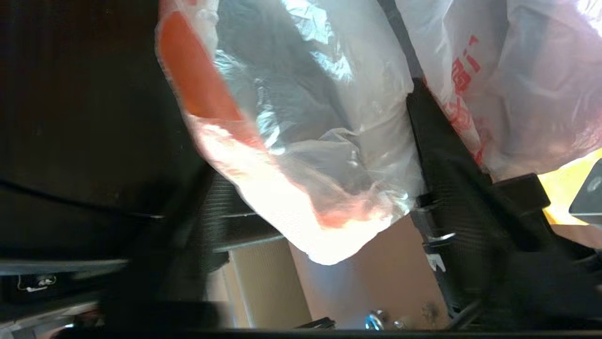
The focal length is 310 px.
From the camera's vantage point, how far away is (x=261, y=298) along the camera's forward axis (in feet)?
4.59

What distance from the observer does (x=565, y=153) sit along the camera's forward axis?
5.81 inches

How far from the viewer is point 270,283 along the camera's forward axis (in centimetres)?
141.6

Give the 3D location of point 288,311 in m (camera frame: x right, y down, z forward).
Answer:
(-0.061, 0.625, 1.385)

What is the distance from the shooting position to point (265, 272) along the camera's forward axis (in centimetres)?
142.9

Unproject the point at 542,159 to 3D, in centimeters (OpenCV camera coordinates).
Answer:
(12.2, -0.7, 15.4)

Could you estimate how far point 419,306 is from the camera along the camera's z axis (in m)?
1.03

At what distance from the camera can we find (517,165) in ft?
0.53

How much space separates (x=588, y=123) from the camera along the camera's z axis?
0.456ft

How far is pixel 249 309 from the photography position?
1.38m

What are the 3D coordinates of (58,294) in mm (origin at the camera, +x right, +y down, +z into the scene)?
(-264, 130, 329)

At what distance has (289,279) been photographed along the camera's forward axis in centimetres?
142.3
